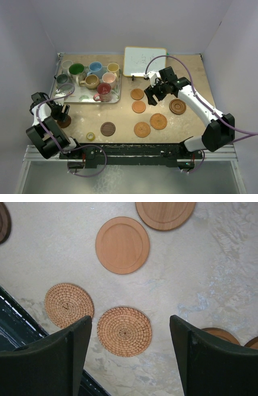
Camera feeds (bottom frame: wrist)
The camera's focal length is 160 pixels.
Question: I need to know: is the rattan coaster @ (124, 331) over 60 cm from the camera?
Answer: No.

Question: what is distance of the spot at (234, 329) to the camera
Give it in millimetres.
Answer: It's roughly 286 mm from the lens.

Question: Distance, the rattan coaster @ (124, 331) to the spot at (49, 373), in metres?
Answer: That's roughly 0.235 m.

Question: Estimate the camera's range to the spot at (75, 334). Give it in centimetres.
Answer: Its depth is about 10.7 cm.

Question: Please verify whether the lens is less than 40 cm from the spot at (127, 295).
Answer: Yes.

